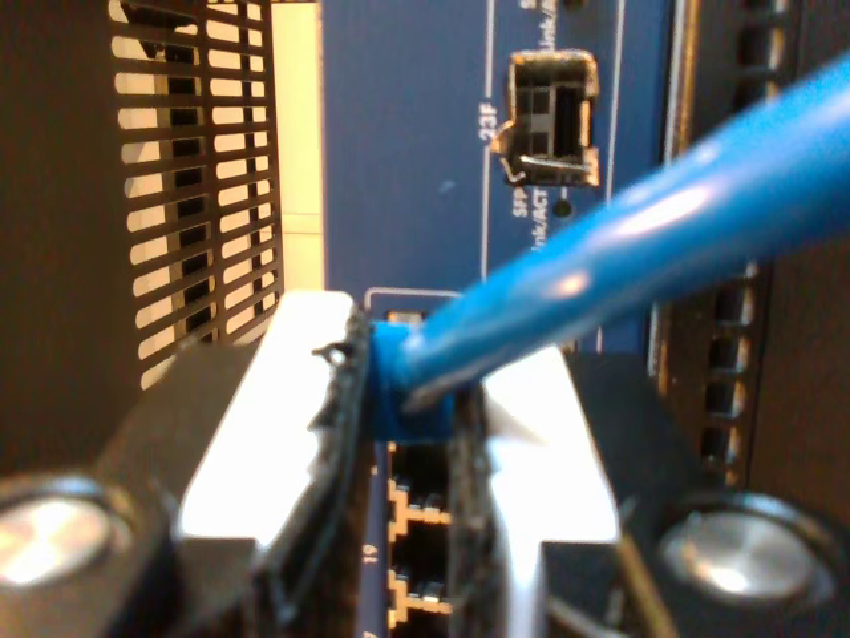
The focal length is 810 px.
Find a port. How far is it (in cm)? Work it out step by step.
Pixel: (545, 145)
Edges: (544, 51), (546, 185)
Span in the image = sqrt((546 - 544)**2 + (185 - 51)**2) = 134 px
Physical span ~ 1.6 cm
Distance = focal length * physical span / span in the image = 810 * 1.6 / 134 = 9.7 cm
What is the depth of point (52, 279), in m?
0.29
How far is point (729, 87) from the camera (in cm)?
8.6
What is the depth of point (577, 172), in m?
0.10
